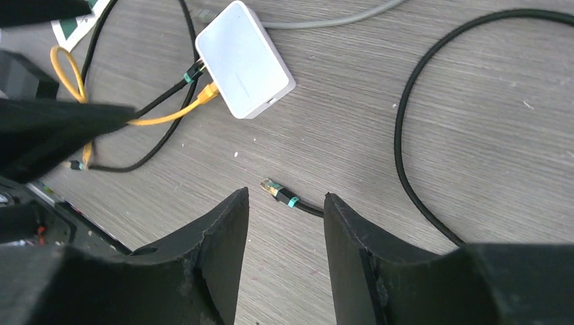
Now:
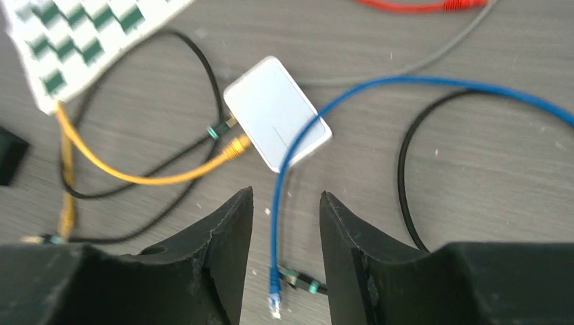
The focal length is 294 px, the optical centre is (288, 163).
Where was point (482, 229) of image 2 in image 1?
[426, 188]
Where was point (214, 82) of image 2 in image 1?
[191, 25]
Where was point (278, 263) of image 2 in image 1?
hidden
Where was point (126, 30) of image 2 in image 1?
out of view
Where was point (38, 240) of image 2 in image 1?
[70, 164]
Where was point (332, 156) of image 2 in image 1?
[294, 104]
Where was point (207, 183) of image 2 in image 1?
[187, 124]
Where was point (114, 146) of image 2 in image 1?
[117, 87]
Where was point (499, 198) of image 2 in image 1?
[448, 158]
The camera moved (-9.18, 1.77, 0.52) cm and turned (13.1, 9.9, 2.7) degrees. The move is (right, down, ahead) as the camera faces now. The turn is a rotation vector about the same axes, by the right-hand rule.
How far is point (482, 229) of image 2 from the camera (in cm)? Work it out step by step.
Match in image 1: (426, 188)
Lens distortion: small
Without the rotation = (426, 188) rotated by (-13.1, -9.9, -2.7) degrees = (375, 249)
Shift in x = 375 - 482 = -107 px
Pixels from centre = 375 - 288 = 87 px
Depth = (focal length × move right - pixels from centre × move ahead) / shift = (294 × (-9.18) - 87 × 0.52) / (-107) = (-2698.92 - 45.24) / (-107) = -2744.16 / (-107) = 25.6 cm
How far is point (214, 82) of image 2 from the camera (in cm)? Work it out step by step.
Match in image 1: (191, 25)
Lens distortion: small
Without the rotation = (191, 25) rotated by (-13.1, -9.9, -2.7) degrees = (136, 99)
Shift in x = 136 - 214 = -78 px
Pixels from centre = 136 - 288 = -152 px
Depth = (focal length × move right - pixels from centre × move ahead) / shift = (294 × (-9.18) - (-152) × 0.52) / (-78) = (-2698.92 - (-79.04)) / (-78) = -2619.88 / (-78) = 33.6 cm
